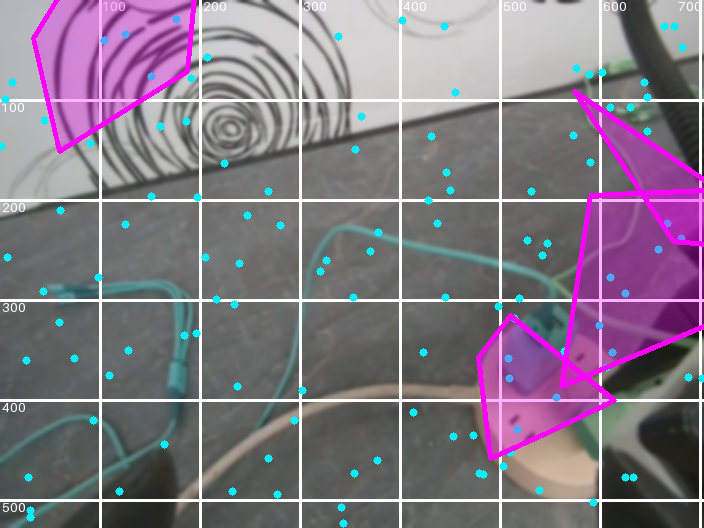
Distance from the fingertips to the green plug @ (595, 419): 0.194 metres.
